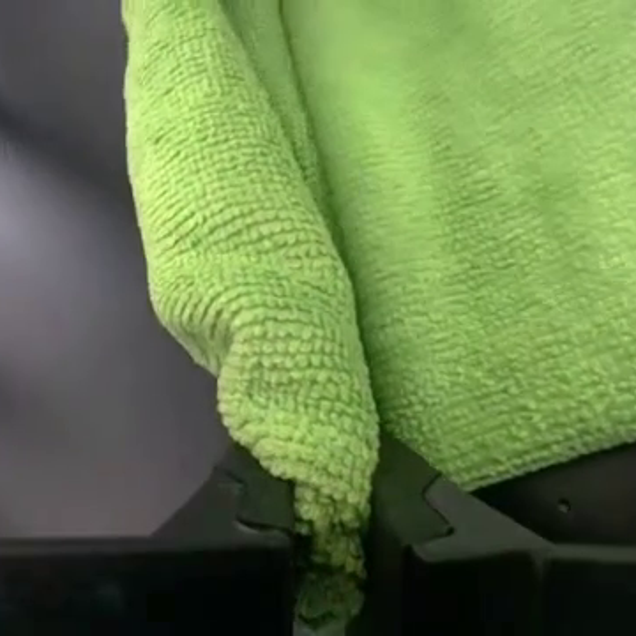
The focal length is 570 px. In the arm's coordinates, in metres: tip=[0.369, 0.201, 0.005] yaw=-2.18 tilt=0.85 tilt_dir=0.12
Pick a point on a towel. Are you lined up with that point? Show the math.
Towel: pixel (329, 463)
Spot straight below the gripper: (319, 417)
Offset right in the picture ≈ 0.019 m
Offset up in the picture ≈ -0.008 m
Picture right, in the arm's axes = (cos(yaw), sin(yaw)) = (cos(-2.18), sin(-2.18)) = (-0.572, -0.820)
Picture up, in the arm's axes = (-sin(yaw), cos(yaw)) = (0.820, -0.572)
Move = offset right × picture right + offset up × picture up = 0.019 × (-0.572, -0.820) + (-0.008) × (0.820, -0.572) = (-0.017, -0.011) m
Target = tip + move = (0.369, 0.201) + (-0.017, -0.011) = (0.352, 0.190) m
Length of the move = √((-0.017)² + (-0.011)²) = 0.02025 m
Lined up (within 0.02 m)? 0.02025 ≥ 0.02, so no
